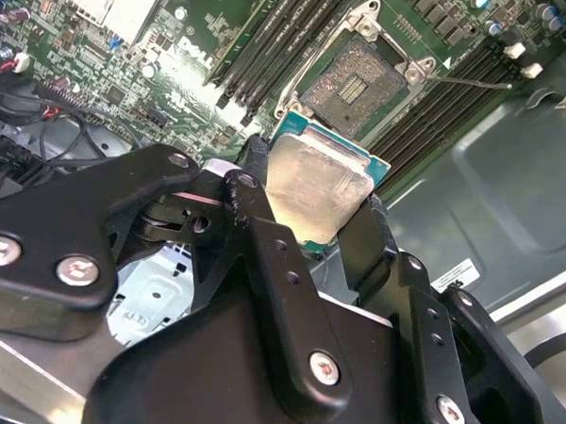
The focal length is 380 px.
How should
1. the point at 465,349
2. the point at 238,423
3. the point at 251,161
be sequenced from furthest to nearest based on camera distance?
the point at 251,161 → the point at 465,349 → the point at 238,423

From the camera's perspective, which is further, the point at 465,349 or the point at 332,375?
the point at 465,349

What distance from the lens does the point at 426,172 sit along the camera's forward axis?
299 mm

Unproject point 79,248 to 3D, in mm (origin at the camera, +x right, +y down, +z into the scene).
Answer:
(-35, 6, 64)

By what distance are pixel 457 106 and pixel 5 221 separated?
0.282 metres

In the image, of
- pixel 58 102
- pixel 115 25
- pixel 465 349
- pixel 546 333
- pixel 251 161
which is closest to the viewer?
pixel 465 349

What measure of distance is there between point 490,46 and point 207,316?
0.871 feet

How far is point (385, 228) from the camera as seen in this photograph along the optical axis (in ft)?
0.443

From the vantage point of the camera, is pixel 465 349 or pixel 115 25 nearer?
pixel 465 349

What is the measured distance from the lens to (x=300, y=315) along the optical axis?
70 millimetres

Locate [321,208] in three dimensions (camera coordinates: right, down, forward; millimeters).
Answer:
(15, -1, 149)

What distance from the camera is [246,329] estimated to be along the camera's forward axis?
71 millimetres

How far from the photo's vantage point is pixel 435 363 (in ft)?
0.252

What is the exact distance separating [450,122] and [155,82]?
8.60 inches

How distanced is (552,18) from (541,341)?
0.253 meters

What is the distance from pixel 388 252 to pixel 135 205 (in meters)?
0.080

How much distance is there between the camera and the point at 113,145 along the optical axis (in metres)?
0.310

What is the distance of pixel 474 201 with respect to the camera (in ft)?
0.800

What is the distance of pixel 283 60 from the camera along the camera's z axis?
0.836 feet

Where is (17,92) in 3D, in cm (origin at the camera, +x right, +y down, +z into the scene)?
(-19.5, -8.8, 27.3)

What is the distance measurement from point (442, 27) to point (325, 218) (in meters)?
0.173

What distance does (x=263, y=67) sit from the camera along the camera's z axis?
25.7 centimetres
